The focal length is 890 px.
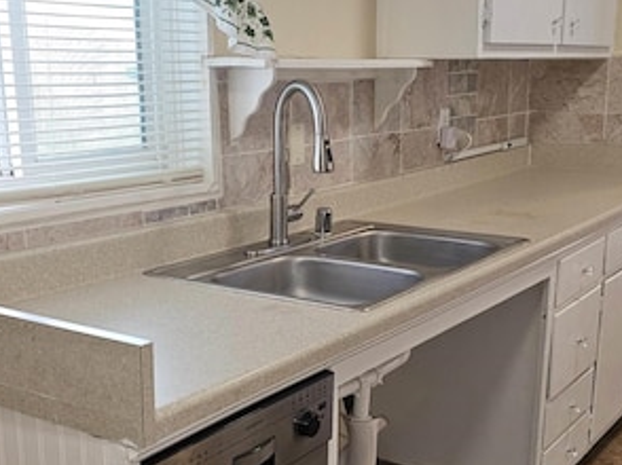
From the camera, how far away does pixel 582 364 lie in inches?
106

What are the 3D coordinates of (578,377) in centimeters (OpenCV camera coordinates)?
(81, 44, 266)

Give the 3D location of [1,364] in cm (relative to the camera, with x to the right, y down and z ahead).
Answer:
(-43, 19, 124)

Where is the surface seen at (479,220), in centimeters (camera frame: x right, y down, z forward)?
(49, -3, 258)

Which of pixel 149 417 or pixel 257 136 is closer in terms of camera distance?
pixel 149 417

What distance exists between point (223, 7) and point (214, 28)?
0.22m

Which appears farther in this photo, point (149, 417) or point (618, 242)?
point (618, 242)

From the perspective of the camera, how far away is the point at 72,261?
5.91 ft

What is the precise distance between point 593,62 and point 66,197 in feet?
8.15

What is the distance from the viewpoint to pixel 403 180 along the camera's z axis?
113 inches

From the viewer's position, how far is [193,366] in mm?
1315

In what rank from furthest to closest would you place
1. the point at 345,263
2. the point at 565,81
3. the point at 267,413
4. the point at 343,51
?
the point at 565,81, the point at 343,51, the point at 345,263, the point at 267,413

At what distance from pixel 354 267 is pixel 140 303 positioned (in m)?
0.62

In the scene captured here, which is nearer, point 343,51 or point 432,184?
point 343,51

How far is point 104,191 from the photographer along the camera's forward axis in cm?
194

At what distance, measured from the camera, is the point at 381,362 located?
5.60ft

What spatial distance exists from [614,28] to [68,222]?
2531 millimetres

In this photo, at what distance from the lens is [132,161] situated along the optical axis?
2013mm

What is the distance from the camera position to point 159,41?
6.70 feet

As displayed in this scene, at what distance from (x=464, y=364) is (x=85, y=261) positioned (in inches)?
46.9

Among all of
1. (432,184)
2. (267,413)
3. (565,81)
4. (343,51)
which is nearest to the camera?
(267,413)

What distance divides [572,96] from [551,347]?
161 cm

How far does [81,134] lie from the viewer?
6.23 feet
